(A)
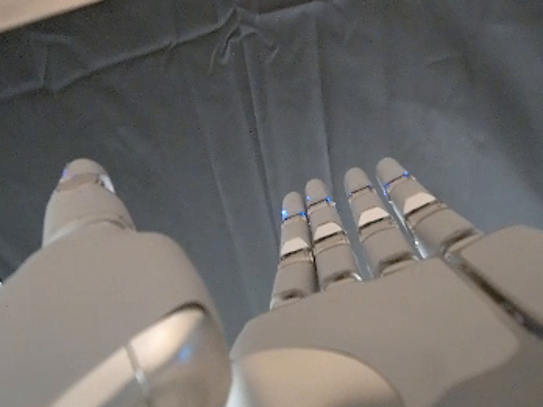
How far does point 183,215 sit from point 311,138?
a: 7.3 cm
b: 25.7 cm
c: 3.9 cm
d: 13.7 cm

b

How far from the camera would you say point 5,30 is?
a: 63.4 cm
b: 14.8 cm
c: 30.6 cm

a

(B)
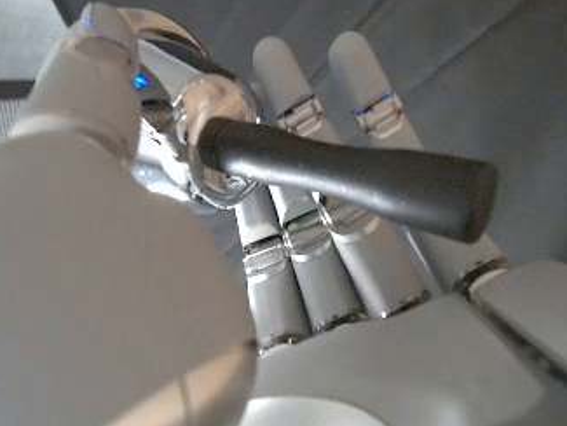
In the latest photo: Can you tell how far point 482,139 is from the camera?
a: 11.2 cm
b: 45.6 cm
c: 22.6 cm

b

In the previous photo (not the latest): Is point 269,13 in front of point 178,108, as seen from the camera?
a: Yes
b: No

a

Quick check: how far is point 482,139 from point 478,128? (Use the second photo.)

1.2 cm

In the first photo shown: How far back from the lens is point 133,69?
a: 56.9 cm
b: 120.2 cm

a

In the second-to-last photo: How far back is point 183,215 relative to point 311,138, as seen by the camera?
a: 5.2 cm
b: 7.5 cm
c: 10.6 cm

c

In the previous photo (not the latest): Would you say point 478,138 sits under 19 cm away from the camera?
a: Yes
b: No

b

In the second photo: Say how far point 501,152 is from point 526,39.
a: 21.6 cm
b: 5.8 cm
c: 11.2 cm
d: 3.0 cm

c

